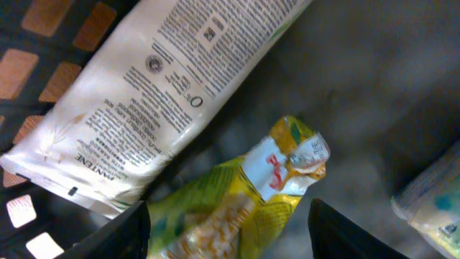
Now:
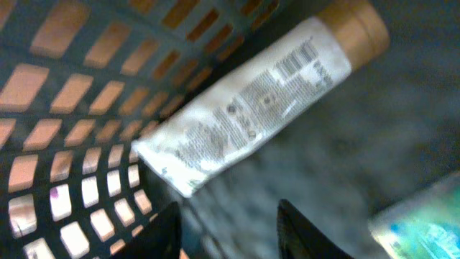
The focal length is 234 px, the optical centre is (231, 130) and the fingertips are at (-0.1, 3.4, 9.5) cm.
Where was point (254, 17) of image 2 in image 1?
out of view
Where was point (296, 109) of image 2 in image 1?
[262, 39]
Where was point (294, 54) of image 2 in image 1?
out of view
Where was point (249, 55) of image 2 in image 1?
out of view
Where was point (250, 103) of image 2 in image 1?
[181, 47]
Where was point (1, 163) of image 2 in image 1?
out of view
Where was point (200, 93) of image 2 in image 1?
[98, 50]
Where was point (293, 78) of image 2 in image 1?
out of view
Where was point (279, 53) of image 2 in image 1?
out of view
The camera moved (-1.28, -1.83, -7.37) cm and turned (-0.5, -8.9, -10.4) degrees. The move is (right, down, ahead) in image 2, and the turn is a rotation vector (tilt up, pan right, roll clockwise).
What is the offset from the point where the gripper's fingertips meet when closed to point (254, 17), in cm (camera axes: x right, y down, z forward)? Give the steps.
Match in image 1: out of view, so can't triangulate
Estimated depth: about 17.7 cm
Right of the camera = (x - centre x) * depth / focal length = (254 - 231) * 17.7 / 234 = 1.7 cm
Down from the camera = (y - centre y) * depth / focal length = (17 - 130) * 17.7 / 234 = -8.5 cm
From the fingertips = (right, down, depth) - fingertips = (1.7, -8.5, 17.7) - (-0.1, 3.4, 9.5) = (1.8, -11.9, 8.2) cm
Between the fingers? no
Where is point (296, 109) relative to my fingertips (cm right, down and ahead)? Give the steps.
Match in image 1: (262, 39)
Lens distortion: small
With the camera's turn undone = (262, 39) rotated by (0.5, 8.9, 10.4) degrees = (317, 44)
Shift in y = 44 - 109 = -65 px
Pixels from centre = 44 - 130 = -86 px
Depth = (focal length * move down - pixels from centre * move ahead) / shift = (234 * (-1.83) - (-86) * (-7.37)) / (-65) = (-428.22 - 633.82) / (-65) = -1062.04 / (-65) = 16.3 cm
Right of the camera = (x - centre x) * depth / focal length = (296 - 231) * 16.3 / 234 = 4.5 cm
Down from the camera = (y - centre y) * depth / focal length = (109 - 130) * 16.3 / 234 = -1.5 cm
From the fingertips = (right, down, depth) - fingertips = (4.5, -1.5, 16.3) - (-0.1, 3.4, 9.5) = (4.6, -4.9, 6.8) cm
Between the fingers? no
